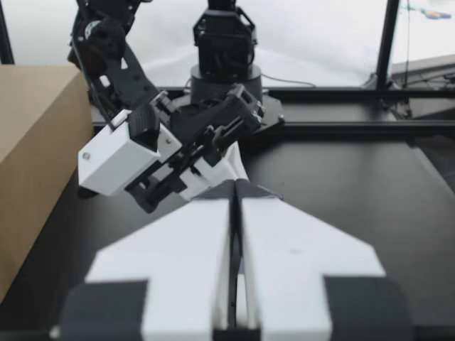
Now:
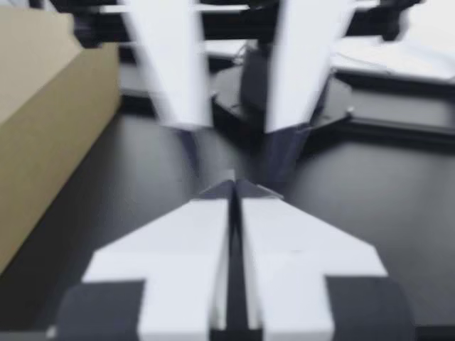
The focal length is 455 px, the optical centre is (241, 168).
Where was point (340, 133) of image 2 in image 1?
[275, 135]
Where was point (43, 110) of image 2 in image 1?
[41, 136]
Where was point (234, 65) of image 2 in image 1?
[185, 93]
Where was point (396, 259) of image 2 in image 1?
[324, 215]
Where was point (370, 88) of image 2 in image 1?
[297, 100]
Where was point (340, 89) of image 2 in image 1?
[273, 102]
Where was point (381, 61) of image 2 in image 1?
[305, 78]
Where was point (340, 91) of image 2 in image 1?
[273, 103]
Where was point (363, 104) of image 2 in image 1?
[293, 112]
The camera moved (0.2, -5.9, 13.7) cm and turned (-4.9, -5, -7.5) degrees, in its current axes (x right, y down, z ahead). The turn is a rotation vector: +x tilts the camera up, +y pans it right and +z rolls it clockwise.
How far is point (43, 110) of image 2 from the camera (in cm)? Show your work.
In image 1: (41, 136)
Lens distortion: small
With the camera's turn undone = (41, 136) rotated by (4.9, 5, 7.5) degrees = (93, 76)
Shift in x = 93 - 43 = 50 px
Pixels from centre = 93 - 241 = -148 px
Depth = (focal length × move right - pixels from centre × move ahead) / shift = (455 × 0.2 - (-148) × 13.7) / 50 = (91 - (-2027.6)) / 50 = 2118.6 / 50 = 42.4 cm
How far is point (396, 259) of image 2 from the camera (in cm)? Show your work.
In image 1: (324, 215)
Lens distortion: small
With the camera's turn undone = (324, 215) rotated by (4.9, 5, 7.5) degrees = (361, 190)
Shift in y = 190 - 259 = -69 px
Pixels from centre = 190 - 168 = 22 px
Depth = (focal length × move down - pixels from centre × move ahead) / shift = (455 × (-5.9) - 22 × 13.7) / (-69) = (-2684.5 - 301.4) / (-69) = -2985.9 / (-69) = 43.3 cm
